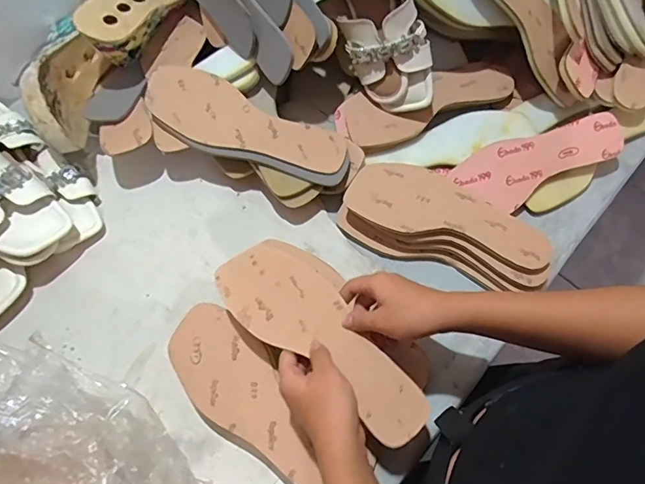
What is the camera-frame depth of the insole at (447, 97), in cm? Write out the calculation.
Edge pixels: (336, 130), (514, 81)
Physical size parallel to the image plane ≈ 23.7 cm
Size in pixels = √((514 − 336)² + (130 − 81)²) = 185 px
Focal length ≈ 480 px
Distance = focal length × physical size ÷ size in pixels = 480 × 23.7 ÷ 185 = 61.5 cm
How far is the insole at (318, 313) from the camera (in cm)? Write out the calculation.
Edge pixels: (229, 258), (426, 422)
Physical size parallel to the image plane ≈ 25.1 cm
Size in pixels = √((426 − 229)² + (422 − 258)²) = 256 px
Distance = focal length × physical size ÷ size in pixels = 480 × 25.1 ÷ 256 = 47.1 cm
